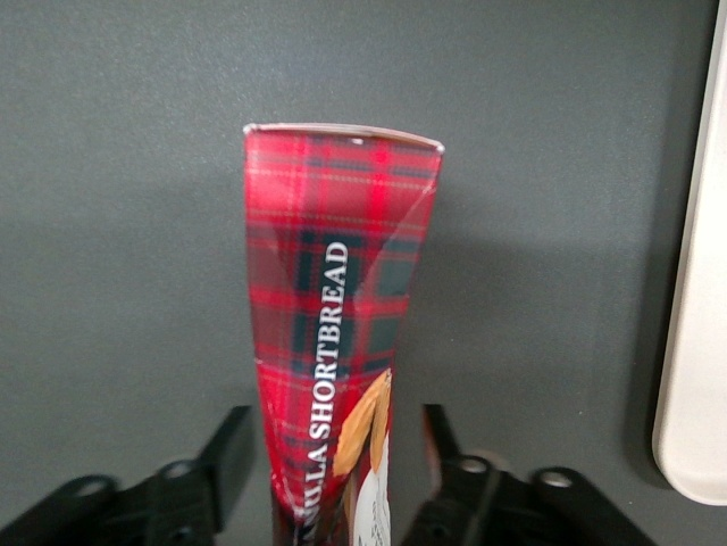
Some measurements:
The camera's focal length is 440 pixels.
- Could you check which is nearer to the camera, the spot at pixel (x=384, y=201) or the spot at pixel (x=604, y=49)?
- The spot at pixel (x=384, y=201)
